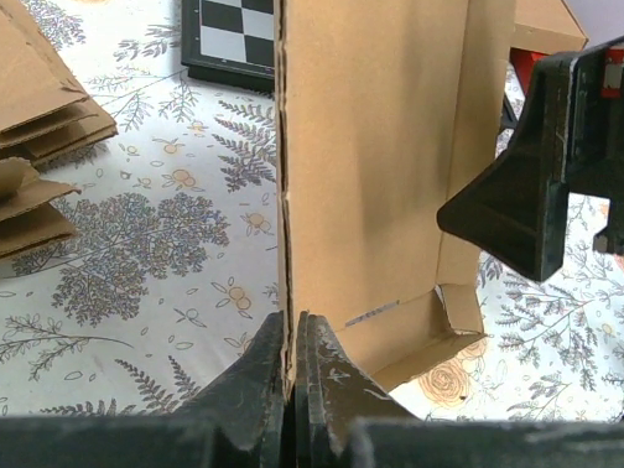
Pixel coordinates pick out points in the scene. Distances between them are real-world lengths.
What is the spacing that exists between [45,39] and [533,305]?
40.9 centimetres

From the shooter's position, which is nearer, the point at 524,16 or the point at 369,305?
the point at 369,305

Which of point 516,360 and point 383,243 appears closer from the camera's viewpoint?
point 383,243

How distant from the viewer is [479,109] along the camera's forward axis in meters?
0.33

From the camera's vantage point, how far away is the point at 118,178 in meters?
0.35

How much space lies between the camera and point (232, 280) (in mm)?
336

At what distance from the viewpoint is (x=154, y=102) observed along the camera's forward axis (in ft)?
1.30

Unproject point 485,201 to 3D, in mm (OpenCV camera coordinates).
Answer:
(89, -17, 274)

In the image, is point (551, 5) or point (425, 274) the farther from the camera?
point (551, 5)

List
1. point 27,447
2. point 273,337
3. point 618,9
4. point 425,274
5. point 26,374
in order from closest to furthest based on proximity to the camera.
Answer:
point 27,447
point 273,337
point 26,374
point 425,274
point 618,9

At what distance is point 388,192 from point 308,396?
0.776ft

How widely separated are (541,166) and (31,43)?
12.73 inches

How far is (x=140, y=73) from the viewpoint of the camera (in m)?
0.41

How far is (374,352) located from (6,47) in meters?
0.30

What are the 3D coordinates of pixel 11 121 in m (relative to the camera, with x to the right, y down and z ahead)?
(-0.155, -0.058, 0.276)

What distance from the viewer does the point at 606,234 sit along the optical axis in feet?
0.81

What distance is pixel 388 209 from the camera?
31.6 cm

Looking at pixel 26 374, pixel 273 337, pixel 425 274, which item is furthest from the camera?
pixel 425 274

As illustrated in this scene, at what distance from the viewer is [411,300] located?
353mm

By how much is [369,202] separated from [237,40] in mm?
215

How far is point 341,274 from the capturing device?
1.008 feet

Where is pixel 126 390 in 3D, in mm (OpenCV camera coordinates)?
(-98, 83, 276)
